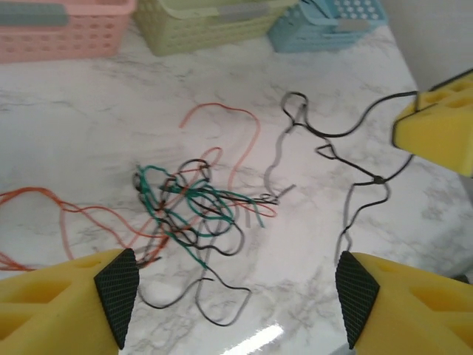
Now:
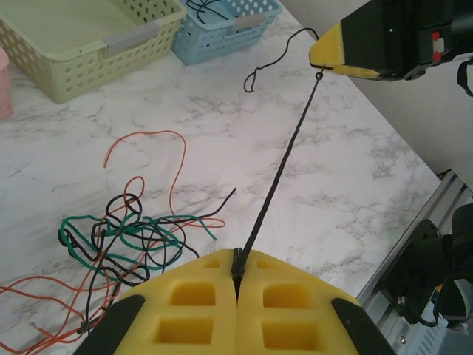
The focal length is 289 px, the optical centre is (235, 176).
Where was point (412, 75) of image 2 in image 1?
moved
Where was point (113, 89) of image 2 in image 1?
[205, 55]
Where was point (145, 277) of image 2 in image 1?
[193, 240]
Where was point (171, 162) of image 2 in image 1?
[240, 141]
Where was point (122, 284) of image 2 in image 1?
[170, 239]
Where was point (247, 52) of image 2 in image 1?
[336, 55]
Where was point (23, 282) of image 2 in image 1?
[93, 208]
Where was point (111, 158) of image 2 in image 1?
[188, 121]
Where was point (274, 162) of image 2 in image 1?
[332, 171]
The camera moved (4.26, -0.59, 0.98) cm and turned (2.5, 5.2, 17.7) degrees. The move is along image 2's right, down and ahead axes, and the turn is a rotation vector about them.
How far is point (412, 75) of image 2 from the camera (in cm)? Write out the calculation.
Same point in image 1: it moved, so can't triangulate
Estimated depth ≈ 24.1 cm
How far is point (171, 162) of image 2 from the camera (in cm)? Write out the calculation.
Same point in image 1: (240, 141)
Lens distortion: small
With the camera's turn undone = (240, 141) rotated by (-2.5, -5.2, -17.7) degrees = (205, 158)
Disparity in x = 205 - 171 = 34 px
Pixels from centre = 205 - 235 = -30 px
Depth = (focal length · move right - pixels from centre · move ahead) / disparity = (289 · 4.26 - (-30) · 0.98) / 34 = (1231.14 - (-29.4)) / 34 = 1260.54 / 34 = 37.1 cm
